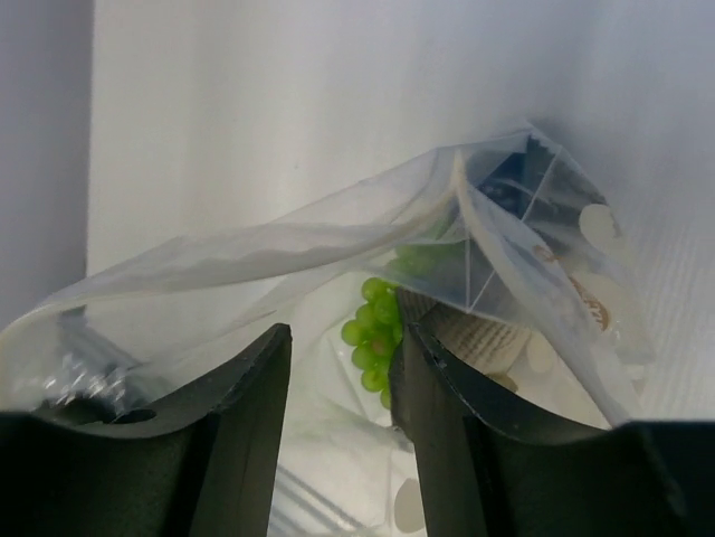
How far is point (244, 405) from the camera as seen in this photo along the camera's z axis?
83mm

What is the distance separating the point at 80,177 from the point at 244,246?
14.60 inches

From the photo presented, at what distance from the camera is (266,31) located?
0.361m

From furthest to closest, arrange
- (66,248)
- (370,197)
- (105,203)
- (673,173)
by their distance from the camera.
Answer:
(66,248) → (105,203) → (370,197) → (673,173)

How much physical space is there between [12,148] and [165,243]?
0.901ft

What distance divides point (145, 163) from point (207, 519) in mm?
491

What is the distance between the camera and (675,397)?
0.226 meters

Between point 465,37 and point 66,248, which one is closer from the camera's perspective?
point 465,37

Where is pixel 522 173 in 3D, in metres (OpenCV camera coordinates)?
(0.094, -0.056, 0.249)

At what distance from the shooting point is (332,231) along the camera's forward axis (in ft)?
1.076

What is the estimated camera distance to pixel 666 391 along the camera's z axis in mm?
228

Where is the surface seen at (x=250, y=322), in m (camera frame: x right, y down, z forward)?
(-0.097, 0.046, 0.398)

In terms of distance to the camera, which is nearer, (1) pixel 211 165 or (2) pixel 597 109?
(2) pixel 597 109

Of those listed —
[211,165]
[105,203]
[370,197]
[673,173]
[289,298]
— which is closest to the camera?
[673,173]

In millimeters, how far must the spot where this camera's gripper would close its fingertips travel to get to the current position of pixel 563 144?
178

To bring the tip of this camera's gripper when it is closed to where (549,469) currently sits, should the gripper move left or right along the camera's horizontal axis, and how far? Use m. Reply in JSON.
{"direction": "right", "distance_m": 0.024}

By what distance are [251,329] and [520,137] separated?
0.275 metres

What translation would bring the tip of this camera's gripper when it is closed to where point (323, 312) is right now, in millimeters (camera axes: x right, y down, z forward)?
(-23, 11, 191)

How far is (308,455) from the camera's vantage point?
1.263 ft

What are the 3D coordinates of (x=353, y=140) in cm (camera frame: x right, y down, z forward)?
(-0.3, -9.7, 32.3)

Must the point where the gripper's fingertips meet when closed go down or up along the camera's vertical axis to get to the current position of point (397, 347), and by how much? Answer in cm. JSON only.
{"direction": "down", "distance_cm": 2.7}

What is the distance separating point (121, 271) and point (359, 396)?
34.0 centimetres

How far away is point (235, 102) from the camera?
0.390 metres

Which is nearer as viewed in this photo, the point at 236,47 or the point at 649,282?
the point at 649,282

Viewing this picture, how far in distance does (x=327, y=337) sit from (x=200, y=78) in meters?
0.276

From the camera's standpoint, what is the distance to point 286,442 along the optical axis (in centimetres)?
40.1

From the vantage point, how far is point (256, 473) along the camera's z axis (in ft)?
0.308
